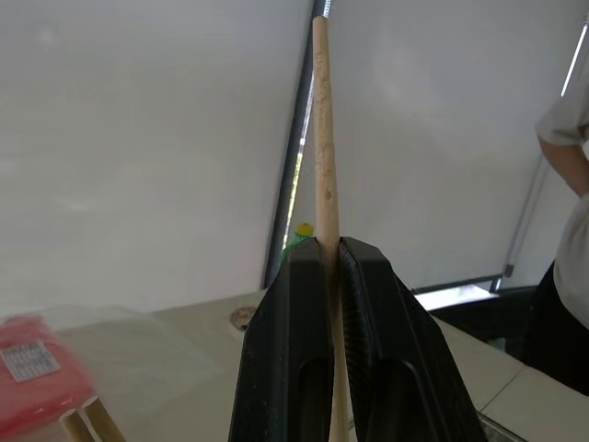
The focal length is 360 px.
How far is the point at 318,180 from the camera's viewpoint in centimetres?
10.5

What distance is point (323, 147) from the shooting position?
10.8 cm

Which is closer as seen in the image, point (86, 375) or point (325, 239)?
point (325, 239)

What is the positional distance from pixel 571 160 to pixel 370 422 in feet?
3.26

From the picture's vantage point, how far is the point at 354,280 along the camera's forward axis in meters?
0.07

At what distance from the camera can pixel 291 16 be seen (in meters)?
0.77

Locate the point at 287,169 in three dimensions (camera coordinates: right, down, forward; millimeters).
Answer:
(-14, -135, 904)

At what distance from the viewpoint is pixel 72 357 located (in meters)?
0.39

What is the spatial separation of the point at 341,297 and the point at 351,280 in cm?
1.2

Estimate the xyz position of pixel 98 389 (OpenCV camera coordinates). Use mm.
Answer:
(-197, 167, 365)

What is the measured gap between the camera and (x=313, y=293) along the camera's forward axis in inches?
2.69

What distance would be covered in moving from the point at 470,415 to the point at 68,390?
397 millimetres

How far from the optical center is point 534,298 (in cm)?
86.4

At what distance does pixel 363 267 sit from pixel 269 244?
34.61 inches

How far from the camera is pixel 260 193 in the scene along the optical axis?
878 mm

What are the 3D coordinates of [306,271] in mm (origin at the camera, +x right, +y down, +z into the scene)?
(3, 10, 74)

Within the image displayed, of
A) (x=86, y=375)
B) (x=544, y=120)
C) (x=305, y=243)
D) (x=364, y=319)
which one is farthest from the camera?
(x=544, y=120)

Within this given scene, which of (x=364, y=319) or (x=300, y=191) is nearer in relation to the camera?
(x=364, y=319)

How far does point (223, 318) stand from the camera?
554 millimetres

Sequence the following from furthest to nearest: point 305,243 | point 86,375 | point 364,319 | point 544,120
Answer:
point 544,120
point 86,375
point 305,243
point 364,319

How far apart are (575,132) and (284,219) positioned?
0.69 m
